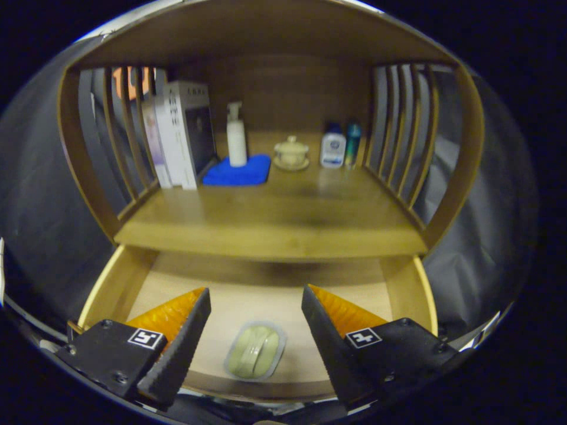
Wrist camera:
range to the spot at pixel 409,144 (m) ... 0.27
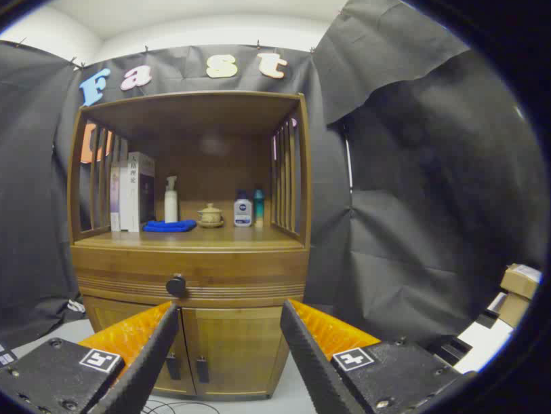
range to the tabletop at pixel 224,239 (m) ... 0.52
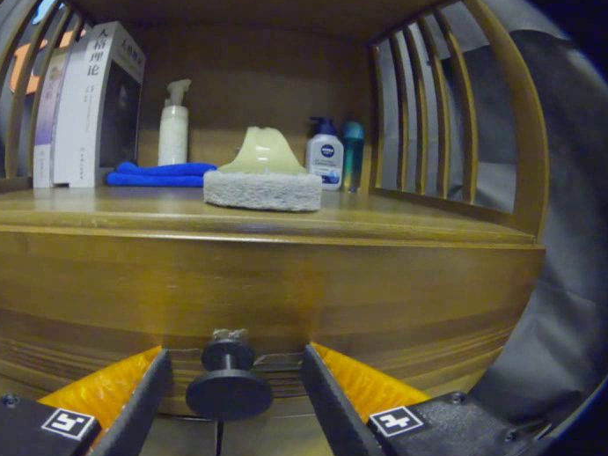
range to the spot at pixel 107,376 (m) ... 0.08
